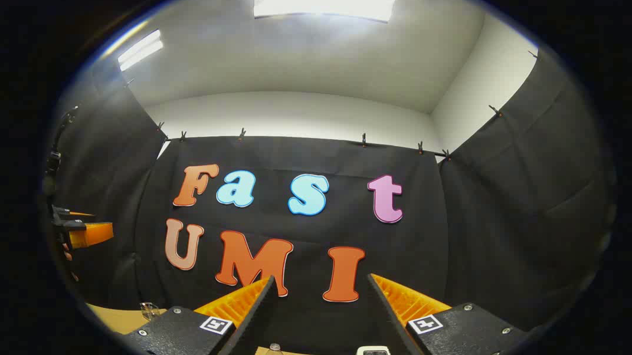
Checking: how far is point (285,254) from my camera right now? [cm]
77.0 centimeters from the camera.

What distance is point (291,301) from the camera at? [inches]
Looks like 26.0 inches.

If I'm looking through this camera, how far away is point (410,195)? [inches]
38.4 inches from the camera.

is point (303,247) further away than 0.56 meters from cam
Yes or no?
Yes

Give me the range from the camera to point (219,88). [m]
Looks like 2.279 meters.

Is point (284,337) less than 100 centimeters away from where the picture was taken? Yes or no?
Yes

